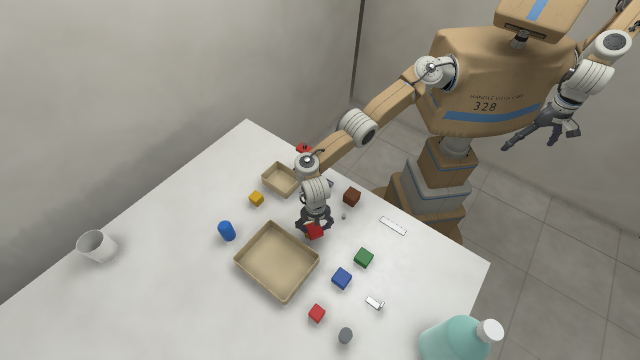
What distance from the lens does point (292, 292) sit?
0.865 meters

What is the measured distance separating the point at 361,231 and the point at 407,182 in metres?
0.630

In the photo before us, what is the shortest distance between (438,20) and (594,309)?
2000mm

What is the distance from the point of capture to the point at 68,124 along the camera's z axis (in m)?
0.925

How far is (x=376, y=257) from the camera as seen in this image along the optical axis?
980 mm

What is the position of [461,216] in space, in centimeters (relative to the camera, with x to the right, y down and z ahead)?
(74.8, 19.3, 153.5)

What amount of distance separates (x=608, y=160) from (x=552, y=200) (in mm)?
456

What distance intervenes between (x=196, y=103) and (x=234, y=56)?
27.8 centimetres

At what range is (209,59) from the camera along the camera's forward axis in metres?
1.228

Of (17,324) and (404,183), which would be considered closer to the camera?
(17,324)

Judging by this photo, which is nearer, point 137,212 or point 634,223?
point 137,212

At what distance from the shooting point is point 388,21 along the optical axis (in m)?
2.074

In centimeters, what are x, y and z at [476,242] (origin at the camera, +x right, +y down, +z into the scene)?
(105.7, 42.2, 196.1)

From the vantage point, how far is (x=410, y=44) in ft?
6.846

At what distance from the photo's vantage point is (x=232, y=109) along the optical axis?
148.9 centimetres

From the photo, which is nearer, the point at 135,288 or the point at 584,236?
the point at 135,288

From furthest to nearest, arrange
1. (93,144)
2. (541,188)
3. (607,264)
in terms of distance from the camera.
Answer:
(541,188) > (607,264) > (93,144)

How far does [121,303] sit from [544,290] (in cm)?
219.9

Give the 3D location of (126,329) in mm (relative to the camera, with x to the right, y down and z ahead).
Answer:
(-562, 435, 844)

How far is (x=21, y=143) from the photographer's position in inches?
33.54

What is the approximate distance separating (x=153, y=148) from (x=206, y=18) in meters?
0.567

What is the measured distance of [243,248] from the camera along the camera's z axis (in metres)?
0.946

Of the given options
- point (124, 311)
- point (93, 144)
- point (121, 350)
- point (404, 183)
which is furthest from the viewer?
point (404, 183)
